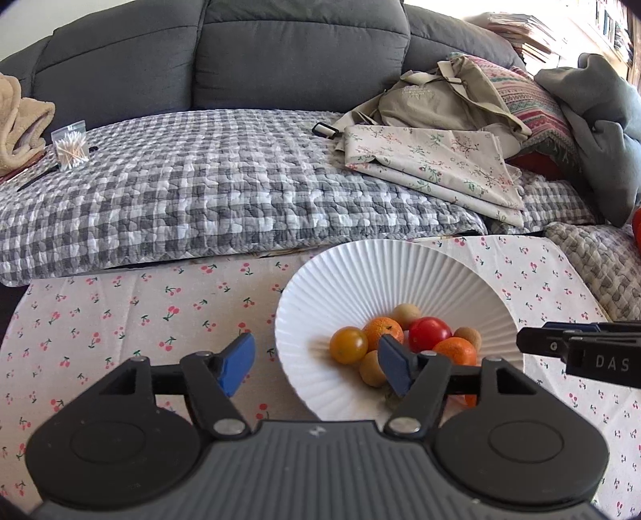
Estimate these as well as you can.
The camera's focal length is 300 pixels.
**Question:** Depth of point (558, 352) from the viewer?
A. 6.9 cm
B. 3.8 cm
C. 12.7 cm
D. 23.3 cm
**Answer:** C

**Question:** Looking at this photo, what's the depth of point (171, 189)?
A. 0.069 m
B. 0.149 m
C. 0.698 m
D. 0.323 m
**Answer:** D

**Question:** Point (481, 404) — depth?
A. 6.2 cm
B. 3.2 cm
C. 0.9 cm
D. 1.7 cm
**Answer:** A

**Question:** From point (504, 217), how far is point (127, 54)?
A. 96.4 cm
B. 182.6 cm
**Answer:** A

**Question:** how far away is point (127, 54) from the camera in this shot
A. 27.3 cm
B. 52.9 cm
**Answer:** B

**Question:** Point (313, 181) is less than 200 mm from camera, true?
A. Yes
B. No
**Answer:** B

